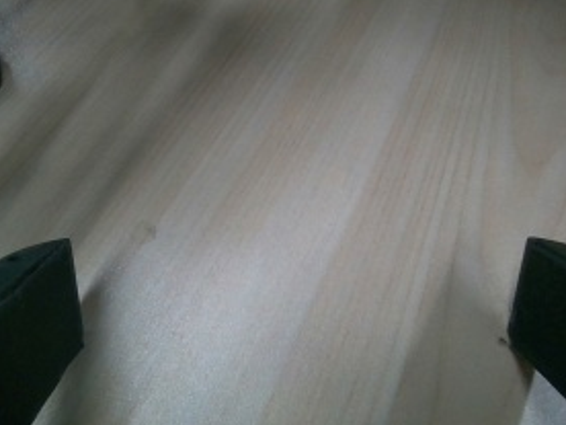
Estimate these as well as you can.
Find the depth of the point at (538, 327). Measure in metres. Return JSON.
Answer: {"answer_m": 0.081}
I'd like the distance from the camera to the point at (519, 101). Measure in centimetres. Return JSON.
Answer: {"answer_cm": 13.3}
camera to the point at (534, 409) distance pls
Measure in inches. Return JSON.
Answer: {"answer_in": 3.7}
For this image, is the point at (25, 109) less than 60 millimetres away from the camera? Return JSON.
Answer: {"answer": false}
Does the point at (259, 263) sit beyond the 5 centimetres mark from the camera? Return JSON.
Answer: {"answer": true}
